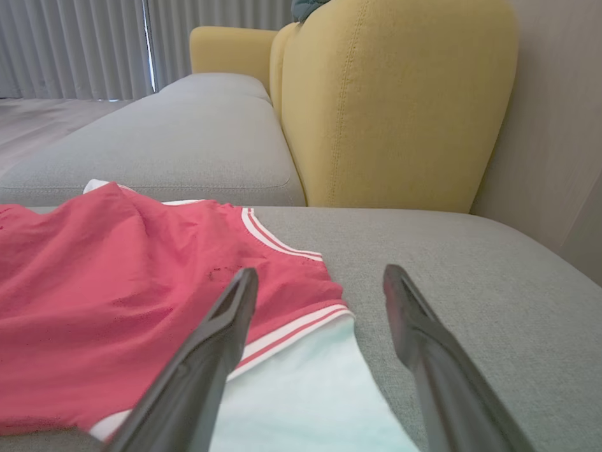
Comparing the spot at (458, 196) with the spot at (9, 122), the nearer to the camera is the spot at (458, 196).
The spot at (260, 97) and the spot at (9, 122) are 7 feet apart.
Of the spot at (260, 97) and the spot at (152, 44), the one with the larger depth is the spot at (152, 44).
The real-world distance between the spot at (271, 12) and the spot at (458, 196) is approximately 11 feet.
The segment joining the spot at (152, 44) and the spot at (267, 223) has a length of 12 feet.
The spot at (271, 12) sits 11 feet from the camera.
